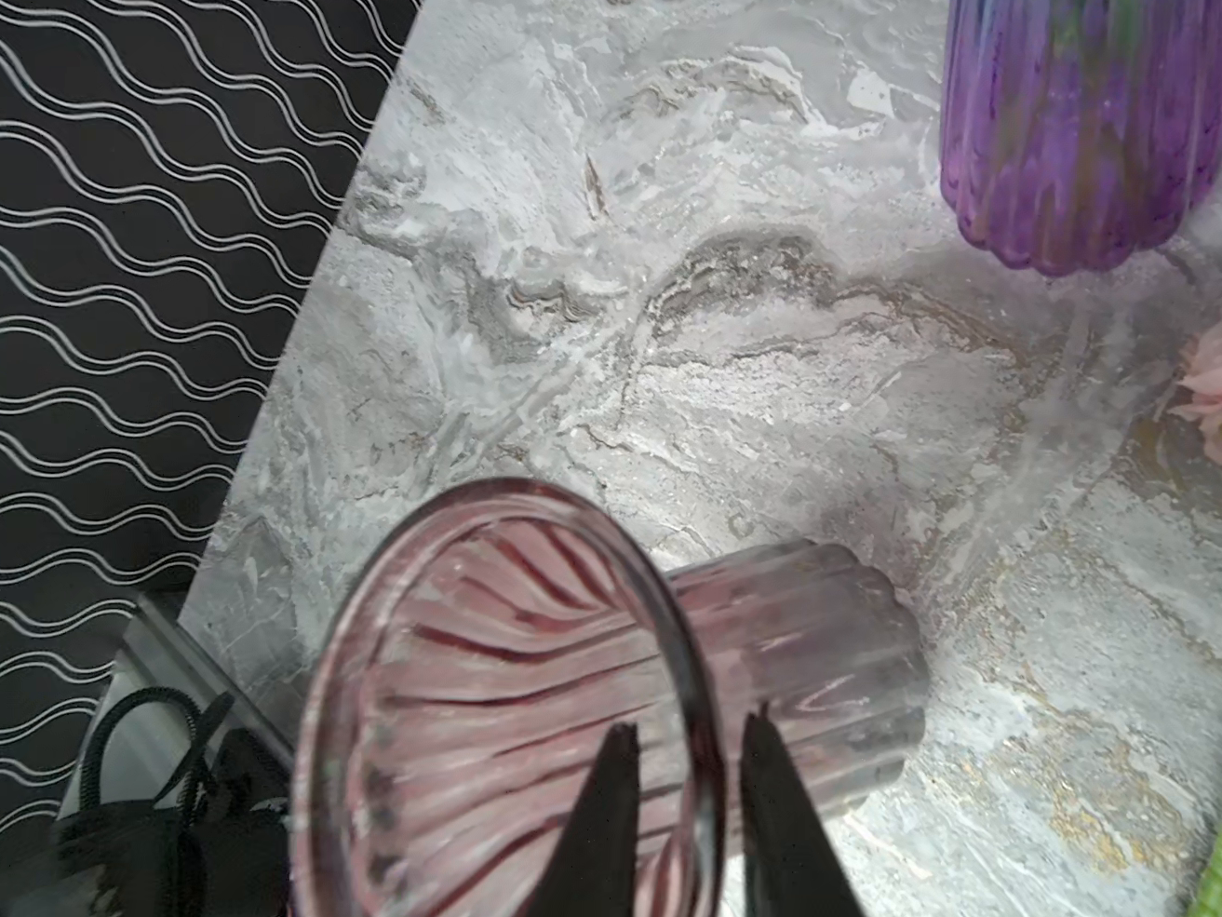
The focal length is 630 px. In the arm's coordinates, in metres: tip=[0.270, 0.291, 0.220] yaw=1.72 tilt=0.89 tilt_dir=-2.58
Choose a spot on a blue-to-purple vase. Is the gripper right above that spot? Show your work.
Blue-to-purple vase: at (1094, 51)
Spot straight below the gripper: (700, 762)
Offset right in the image ≈ 0.090 m
Offset up in the image ≈ 0.179 m
Image right, in the arm's axes = (cos(yaw), sin(yaw)) = (cos(1.72), sin(1.72)) = (-0.149, 0.989)
Image up, in the arm's axes = (-sin(yaw), cos(yaw)) = (-0.989, -0.149)
Move = offset right × image right + offset up × image up = 0.090 × (-0.149, 0.989) + 0.179 × (-0.989, -0.149) = (-0.190, 0.062) m
Target = tip + move = (0.270, 0.291) + (-0.190, 0.062) = (0.080, 0.353) m
Length of the move = √((-0.190)² + 0.062²) = 0.200 m
Lined up (within 0.02 m)? 0.200 ≥ 0.02, so no
